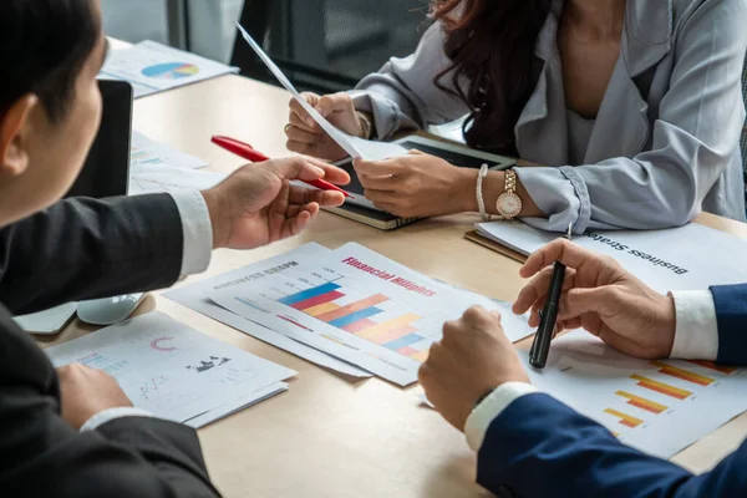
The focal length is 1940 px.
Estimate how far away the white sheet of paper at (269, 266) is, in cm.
257.4
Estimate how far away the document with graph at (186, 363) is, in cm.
243.2
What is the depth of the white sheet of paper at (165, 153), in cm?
305.2
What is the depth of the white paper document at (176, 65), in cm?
348.8
